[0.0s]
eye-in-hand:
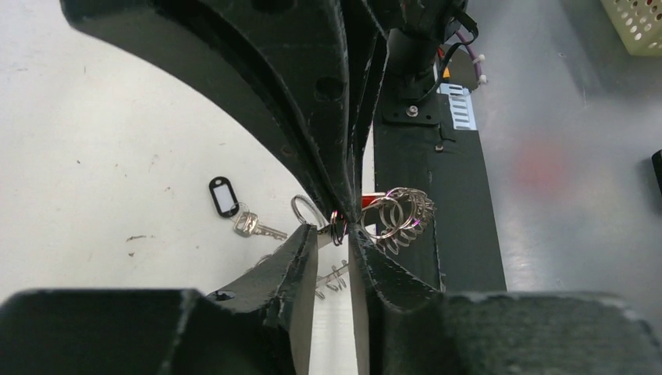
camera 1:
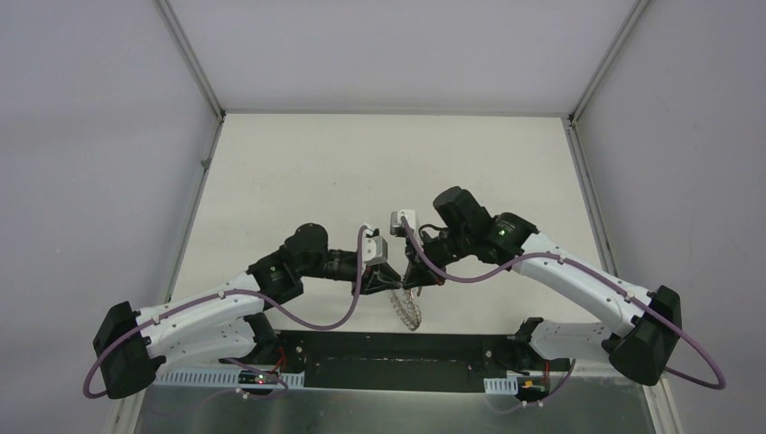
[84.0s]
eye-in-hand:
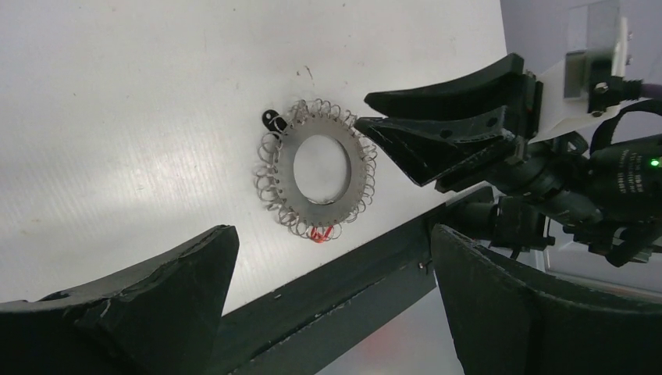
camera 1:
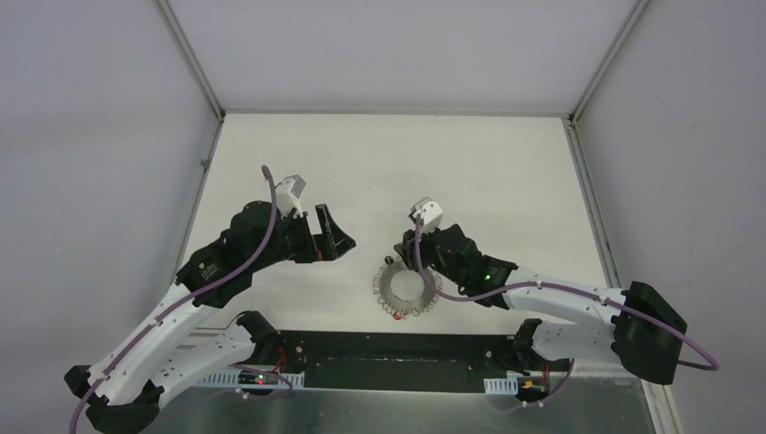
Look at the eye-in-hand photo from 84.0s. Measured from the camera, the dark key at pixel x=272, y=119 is 363 millimetres away.
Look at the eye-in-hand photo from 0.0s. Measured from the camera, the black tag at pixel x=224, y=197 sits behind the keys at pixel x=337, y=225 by 185 millimetres.
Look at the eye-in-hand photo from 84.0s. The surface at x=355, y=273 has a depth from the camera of 445 millimetres.
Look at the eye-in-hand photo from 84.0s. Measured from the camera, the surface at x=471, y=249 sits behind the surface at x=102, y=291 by 35 millimetres.
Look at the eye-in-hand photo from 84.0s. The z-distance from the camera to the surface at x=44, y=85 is 254 millimetres.
